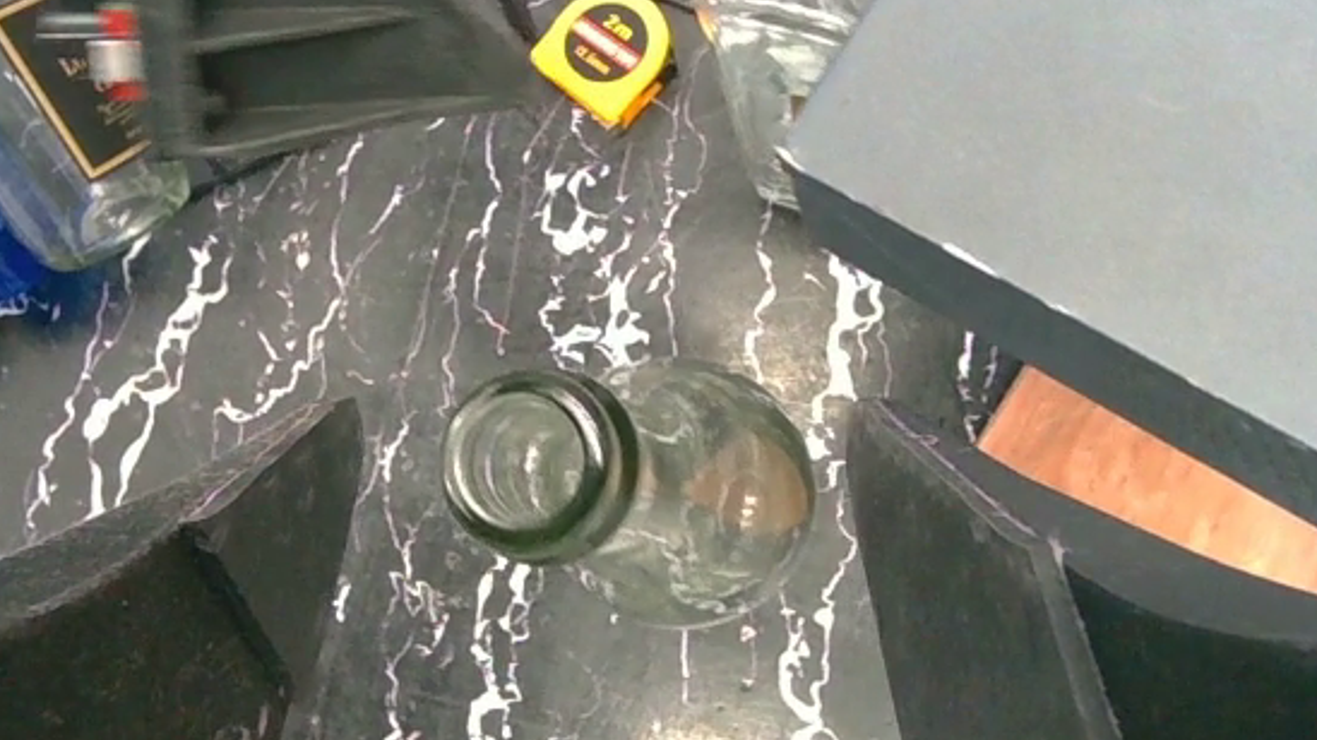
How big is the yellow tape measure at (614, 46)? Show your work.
True span ≈ 5.9 cm
Edge pixels: (570, 100), (652, 2)
Span in the image = √((652 - 570)² + (100 - 2)²) = 128 px
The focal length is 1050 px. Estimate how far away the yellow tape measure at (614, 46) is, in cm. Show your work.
Depth = focal length · true span / span in the image = 1050 · 5.9 / 128 = 48.4 cm
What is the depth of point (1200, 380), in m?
0.136
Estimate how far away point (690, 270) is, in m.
0.469
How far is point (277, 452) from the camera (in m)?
0.116
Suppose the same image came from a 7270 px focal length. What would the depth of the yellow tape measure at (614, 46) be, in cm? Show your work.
Depth = focal length · true span / span in the image = 7270 · 5.9 / 128 = 335.1 cm
